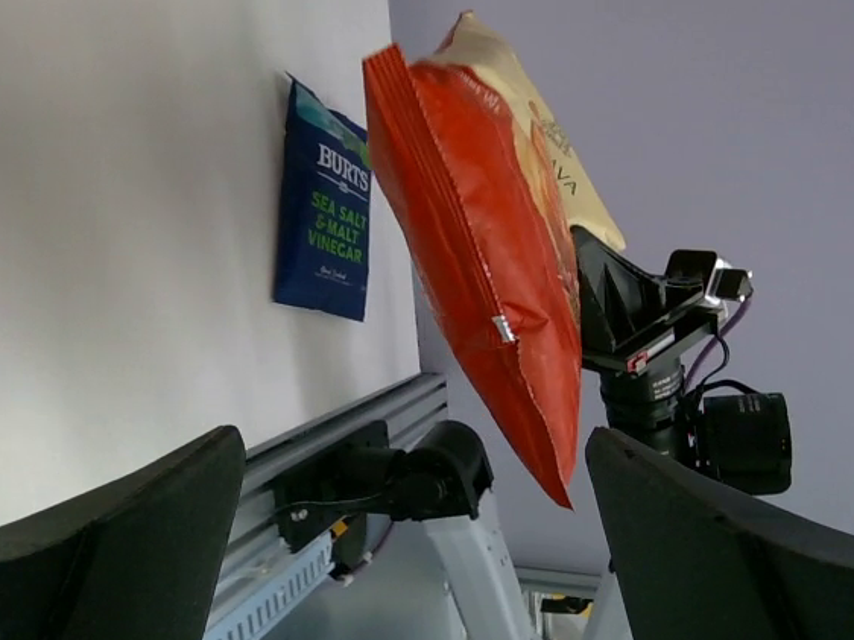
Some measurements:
Query: Compute the distance between the fingertips and the bag located at (324, 204). [millimetres] Leave out the unit.
Result: 415
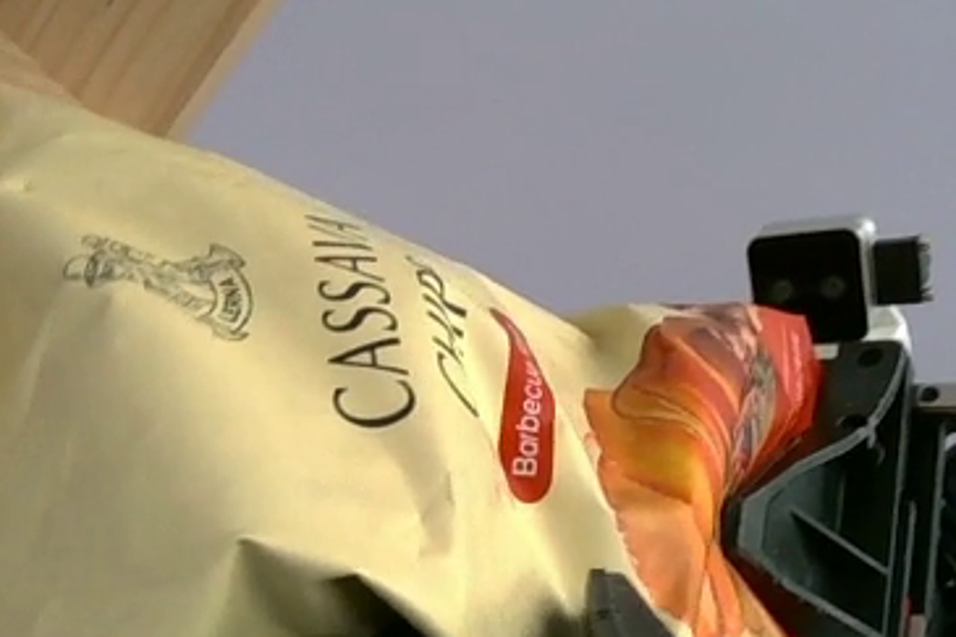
Query: Compute the distance between the fingertips and the Cassava bag located at (216, 423). [millimetres] Leave out the unit.
Result: 59
